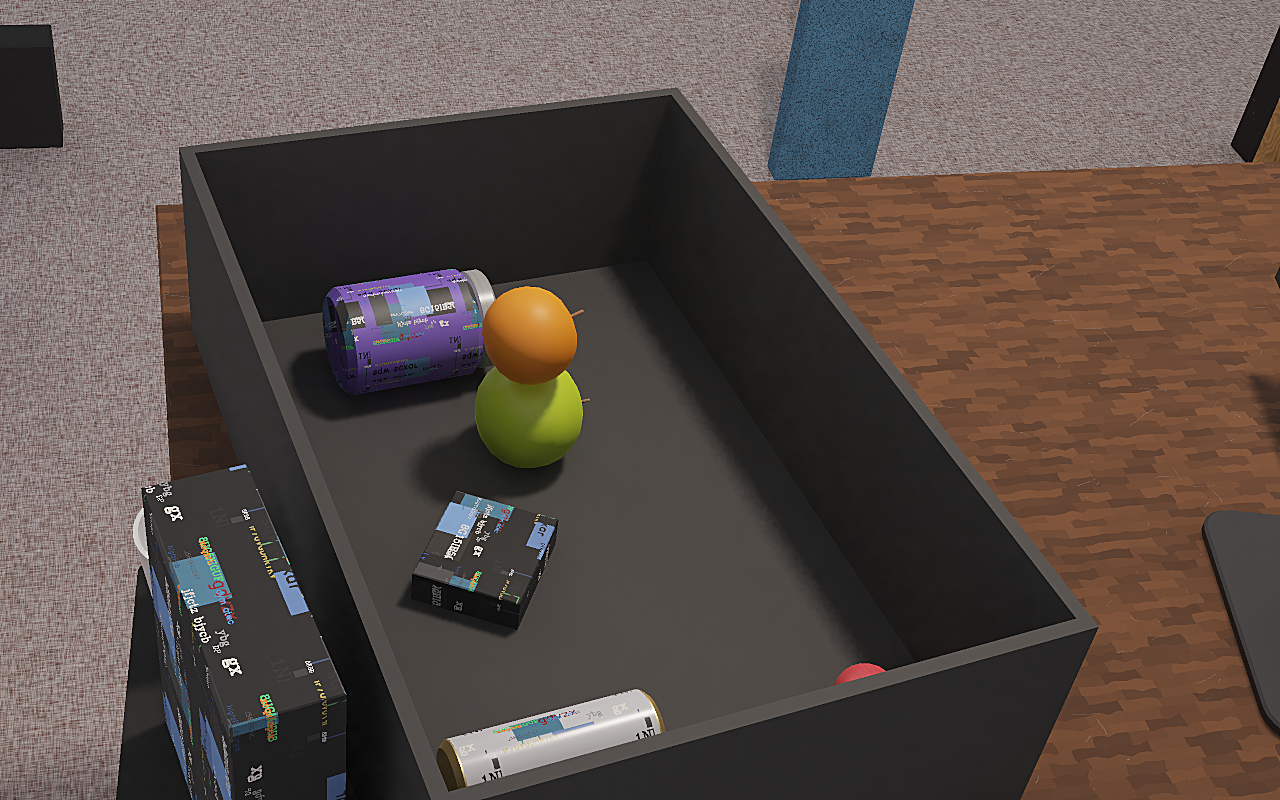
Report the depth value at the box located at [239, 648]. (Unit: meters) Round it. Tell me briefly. It's about 0.8 metres away.
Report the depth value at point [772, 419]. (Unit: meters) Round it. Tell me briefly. It's about 1.3 metres away.
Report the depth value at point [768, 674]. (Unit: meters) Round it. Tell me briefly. It's about 1.1 metres away.
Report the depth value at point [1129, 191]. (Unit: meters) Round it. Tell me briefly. It's about 1.7 metres away.
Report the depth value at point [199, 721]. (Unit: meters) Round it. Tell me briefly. It's about 0.9 metres away.
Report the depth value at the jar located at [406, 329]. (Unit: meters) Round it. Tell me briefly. It's about 1.2 metres away.
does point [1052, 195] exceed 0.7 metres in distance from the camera Yes.
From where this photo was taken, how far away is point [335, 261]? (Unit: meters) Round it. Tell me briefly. Depth: 1.3 metres.
